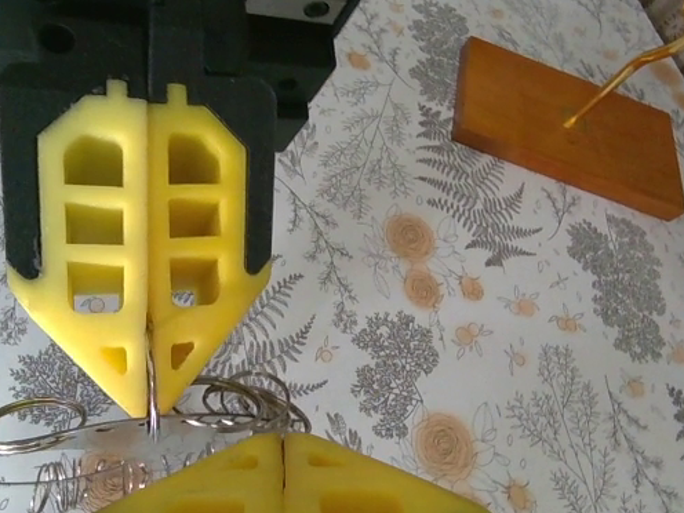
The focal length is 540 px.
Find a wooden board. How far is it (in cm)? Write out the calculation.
Pixel: (515, 101)
Opposite edges: (458, 86), (679, 172)
Span in pixels = sqrt((679 - 458)^2 + (172 - 86)^2) = 237 px
Real span: about 21.4 cm
Depth = focal length * real span / span in pixels = 540 * 21.4 / 237 = 48.8 cm
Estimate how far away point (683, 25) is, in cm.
60.4
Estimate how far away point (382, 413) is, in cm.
33.2
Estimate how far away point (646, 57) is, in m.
0.400
